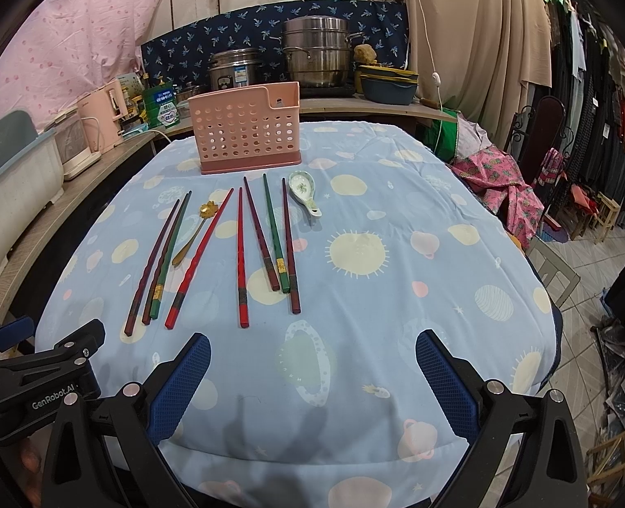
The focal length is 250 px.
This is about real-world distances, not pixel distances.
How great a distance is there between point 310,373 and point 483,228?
292 mm

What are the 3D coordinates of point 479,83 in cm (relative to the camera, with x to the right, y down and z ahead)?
(88.1, -92.1, 89.6)

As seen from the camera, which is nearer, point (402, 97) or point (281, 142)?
point (281, 142)

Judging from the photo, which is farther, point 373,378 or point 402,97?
point 402,97

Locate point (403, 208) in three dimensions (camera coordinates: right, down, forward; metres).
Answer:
(0.121, -0.062, 0.321)

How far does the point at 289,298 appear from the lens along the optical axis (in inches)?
8.89

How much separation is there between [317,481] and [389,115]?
0.962 meters

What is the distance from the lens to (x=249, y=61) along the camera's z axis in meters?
0.836

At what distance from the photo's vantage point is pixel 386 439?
0.134m

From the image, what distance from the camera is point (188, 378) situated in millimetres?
86

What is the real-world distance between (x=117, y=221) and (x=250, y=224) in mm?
259

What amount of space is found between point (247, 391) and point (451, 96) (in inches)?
60.24

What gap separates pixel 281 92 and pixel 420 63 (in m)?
1.042

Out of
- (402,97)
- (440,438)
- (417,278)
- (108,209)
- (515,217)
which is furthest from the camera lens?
(402,97)

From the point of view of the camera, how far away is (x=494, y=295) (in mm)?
215

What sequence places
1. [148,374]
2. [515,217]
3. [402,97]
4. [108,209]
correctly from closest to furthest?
[148,374], [108,209], [515,217], [402,97]

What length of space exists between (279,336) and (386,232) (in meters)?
0.170

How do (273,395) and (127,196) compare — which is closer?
(273,395)

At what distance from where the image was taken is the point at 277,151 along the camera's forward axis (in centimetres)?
41.0

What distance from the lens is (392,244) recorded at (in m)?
0.272

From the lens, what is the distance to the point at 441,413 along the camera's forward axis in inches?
5.57

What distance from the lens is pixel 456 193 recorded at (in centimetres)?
35.6

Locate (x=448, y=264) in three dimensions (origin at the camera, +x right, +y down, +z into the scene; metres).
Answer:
(0.148, 0.010, 0.249)
